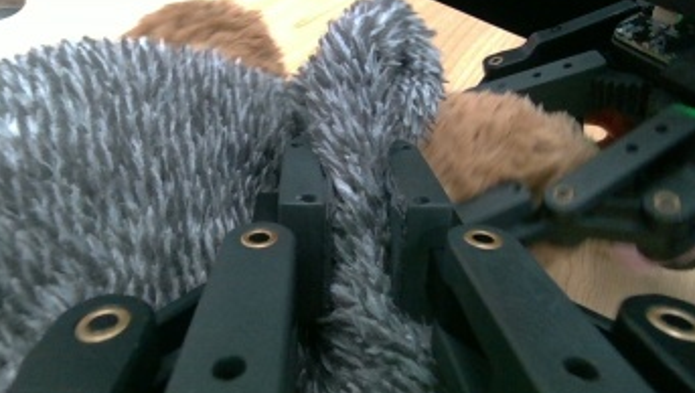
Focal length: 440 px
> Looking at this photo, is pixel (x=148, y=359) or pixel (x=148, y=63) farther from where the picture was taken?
pixel (x=148, y=63)
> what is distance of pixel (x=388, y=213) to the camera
approximately 93 mm
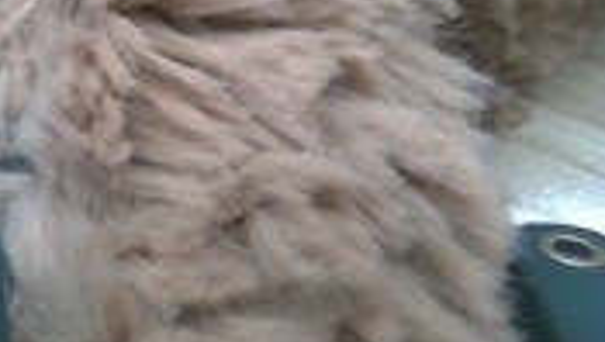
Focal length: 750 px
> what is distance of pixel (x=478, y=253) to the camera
approximately 74 mm
